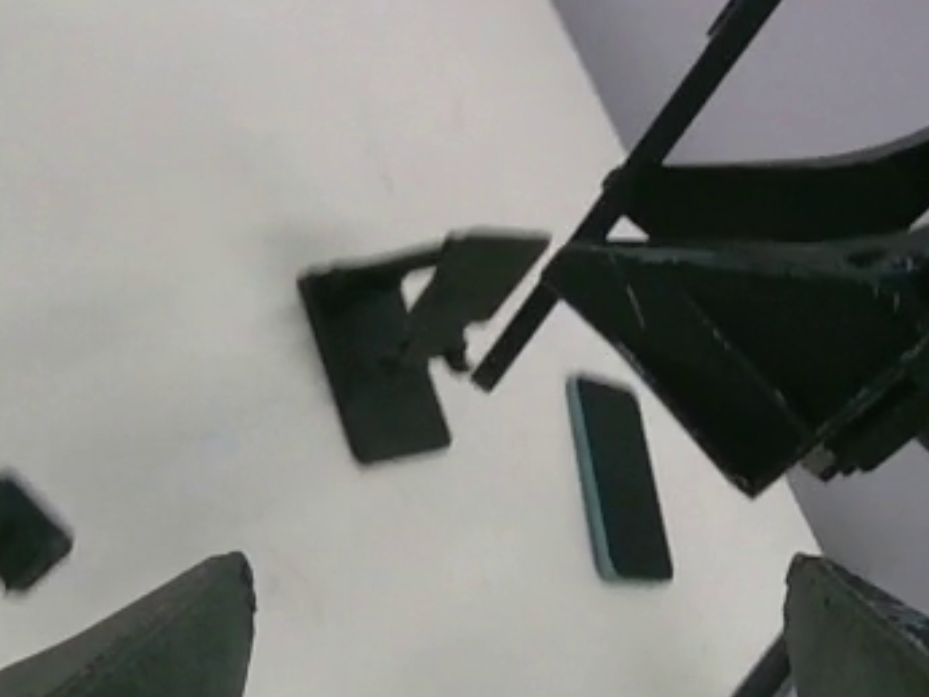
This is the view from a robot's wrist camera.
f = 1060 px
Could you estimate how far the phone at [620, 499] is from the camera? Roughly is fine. 709 mm.
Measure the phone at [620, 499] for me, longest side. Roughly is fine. 138 mm.
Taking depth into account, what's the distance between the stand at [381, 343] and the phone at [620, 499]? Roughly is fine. 207 mm.
